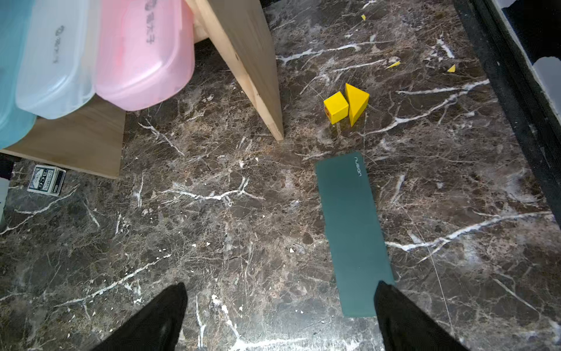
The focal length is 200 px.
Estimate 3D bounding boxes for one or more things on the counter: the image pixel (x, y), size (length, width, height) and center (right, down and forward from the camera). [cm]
- yellow triangular block: [358, 99]; [5.5, 3.1, 3.1]; [12.1, -10.0, 31.3] cm
- yellow cube block: [336, 108]; [3.2, 3.1, 3.0]; [8.9, -9.7, 32.1] cm

